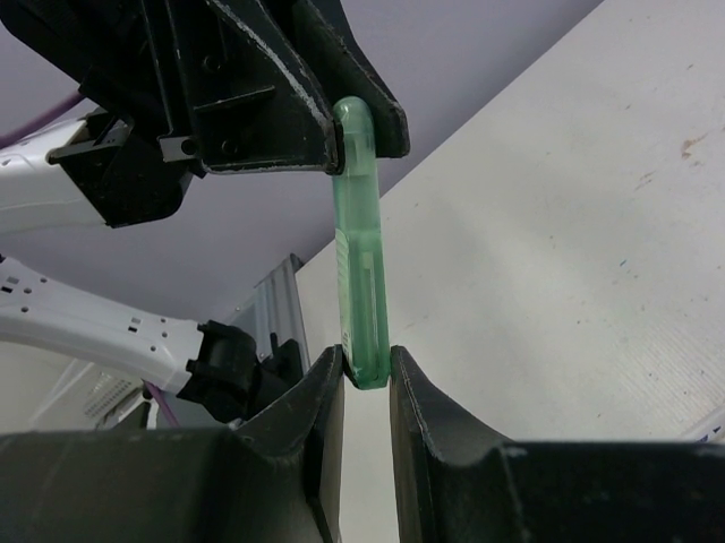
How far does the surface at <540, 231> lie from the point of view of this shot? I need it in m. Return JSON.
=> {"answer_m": 0.456}
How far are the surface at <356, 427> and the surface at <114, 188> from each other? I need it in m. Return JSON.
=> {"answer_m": 0.331}
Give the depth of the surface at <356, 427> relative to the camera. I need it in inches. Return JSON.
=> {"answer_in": 18.8}
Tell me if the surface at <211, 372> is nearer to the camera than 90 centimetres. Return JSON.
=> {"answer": true}
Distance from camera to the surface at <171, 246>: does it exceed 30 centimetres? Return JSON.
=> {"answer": true}
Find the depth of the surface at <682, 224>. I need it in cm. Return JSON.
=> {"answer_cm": 36.3}
